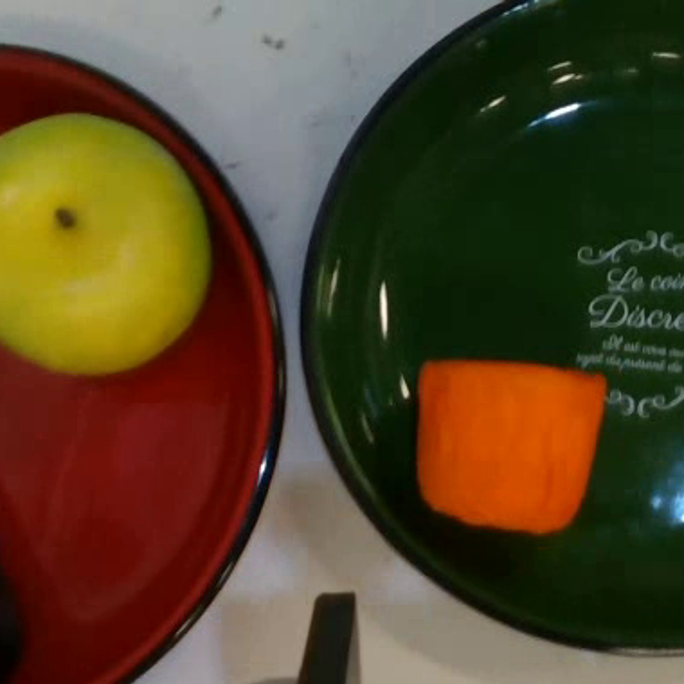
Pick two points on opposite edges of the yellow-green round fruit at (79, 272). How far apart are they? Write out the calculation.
Actual size: about 8.3 cm
Endpoints: (79, 114), (79, 373)
Size in the image = 373 - 114 = 259 px
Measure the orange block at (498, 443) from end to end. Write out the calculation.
Actual size: about 5.5 cm
Endpoints: (417, 433), (592, 456)
Size in the image = sqrt((592 - 417)^2 + (456 - 433)^2) = 177 px
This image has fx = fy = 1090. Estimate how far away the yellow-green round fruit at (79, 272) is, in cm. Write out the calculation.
Distance = focal length * actual size / size in the image = 1090 * 8.3 / 259 = 34.9 cm
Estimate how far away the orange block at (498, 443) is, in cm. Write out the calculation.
Distance = focal length * actual size / size in the image = 1090 * 5.5 / 177 = 33.9 cm
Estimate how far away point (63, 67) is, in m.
0.383
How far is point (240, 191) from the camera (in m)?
0.407
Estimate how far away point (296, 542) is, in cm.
38.6
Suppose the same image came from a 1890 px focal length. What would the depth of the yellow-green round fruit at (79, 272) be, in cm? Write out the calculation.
Distance = focal length * actual size / size in the image = 1890 * 8.3 / 259 = 60.6 cm
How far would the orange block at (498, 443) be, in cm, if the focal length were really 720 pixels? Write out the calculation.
Distance = focal length * actual size / size in the image = 720 * 5.5 / 177 = 22.4 cm
